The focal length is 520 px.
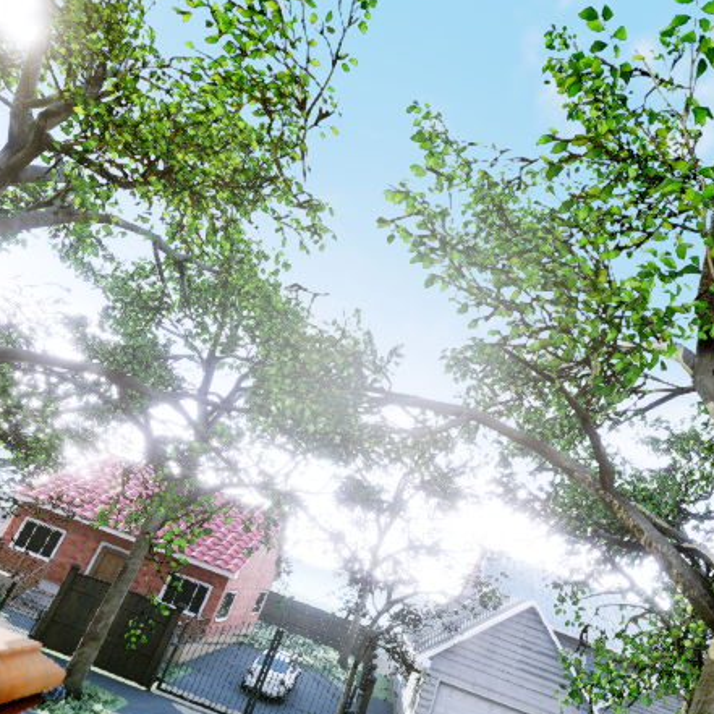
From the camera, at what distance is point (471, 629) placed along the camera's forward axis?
1786cm

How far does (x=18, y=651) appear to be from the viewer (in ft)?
2.09

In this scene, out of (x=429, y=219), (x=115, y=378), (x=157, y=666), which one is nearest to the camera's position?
(x=429, y=219)

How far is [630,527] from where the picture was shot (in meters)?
6.10

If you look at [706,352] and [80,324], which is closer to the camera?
[706,352]

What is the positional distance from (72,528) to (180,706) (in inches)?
445

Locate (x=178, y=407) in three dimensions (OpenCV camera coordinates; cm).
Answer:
(-325, 101, 1002)

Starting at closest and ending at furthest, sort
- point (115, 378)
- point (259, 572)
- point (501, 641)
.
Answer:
point (115, 378) < point (501, 641) < point (259, 572)

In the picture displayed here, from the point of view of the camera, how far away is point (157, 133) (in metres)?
9.07

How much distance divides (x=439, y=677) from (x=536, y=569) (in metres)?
15.3

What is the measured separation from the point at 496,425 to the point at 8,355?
7.79 metres

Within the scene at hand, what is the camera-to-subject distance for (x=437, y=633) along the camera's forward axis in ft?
68.0

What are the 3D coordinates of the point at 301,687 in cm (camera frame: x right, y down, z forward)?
(-242, 1502, 2227)

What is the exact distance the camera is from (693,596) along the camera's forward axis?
5177 mm

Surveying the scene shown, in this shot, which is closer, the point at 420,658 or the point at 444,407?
the point at 444,407

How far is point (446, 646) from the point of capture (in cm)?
1729

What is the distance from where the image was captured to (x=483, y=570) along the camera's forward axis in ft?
92.0

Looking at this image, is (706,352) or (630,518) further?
(706,352)

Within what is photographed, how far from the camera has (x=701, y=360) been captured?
686cm

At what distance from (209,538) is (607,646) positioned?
20296 millimetres

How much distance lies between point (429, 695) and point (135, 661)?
32.4 ft

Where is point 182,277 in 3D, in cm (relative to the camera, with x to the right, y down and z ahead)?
(-444, -195, 1440)

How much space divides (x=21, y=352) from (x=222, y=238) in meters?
3.76
